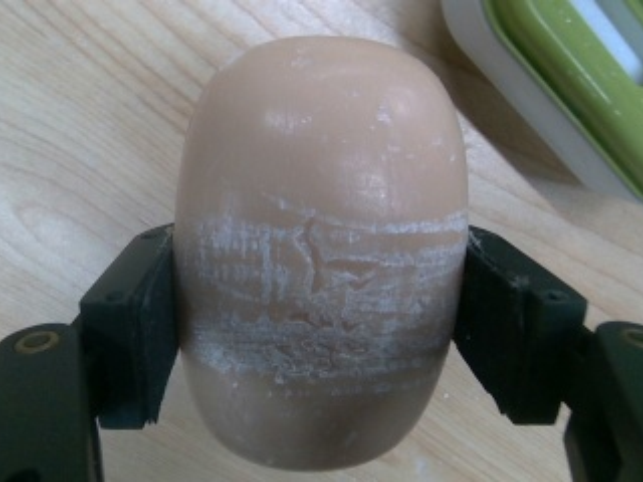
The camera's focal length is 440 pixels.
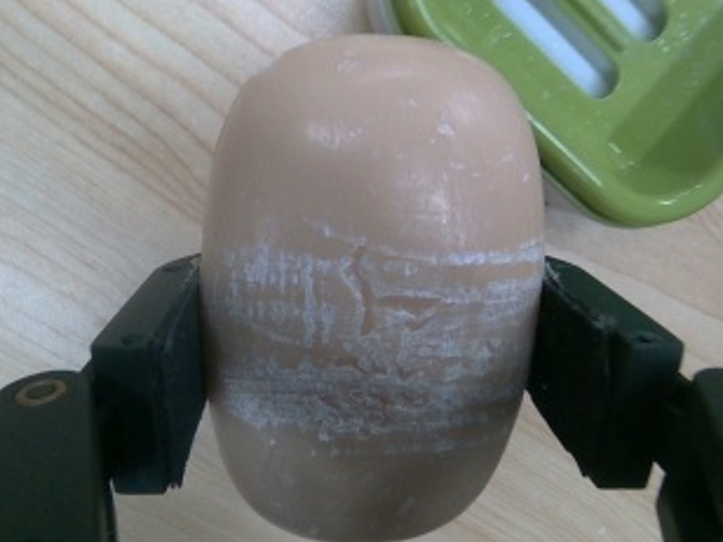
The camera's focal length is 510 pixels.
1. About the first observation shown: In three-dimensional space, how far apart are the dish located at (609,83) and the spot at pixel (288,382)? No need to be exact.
91mm
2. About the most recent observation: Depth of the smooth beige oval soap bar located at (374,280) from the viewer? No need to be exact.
67mm
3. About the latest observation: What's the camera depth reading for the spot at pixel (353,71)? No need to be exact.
64mm
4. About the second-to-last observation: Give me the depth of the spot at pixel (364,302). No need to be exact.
70mm
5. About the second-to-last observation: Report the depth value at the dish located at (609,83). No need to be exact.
97mm
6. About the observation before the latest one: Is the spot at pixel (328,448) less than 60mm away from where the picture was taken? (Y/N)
N
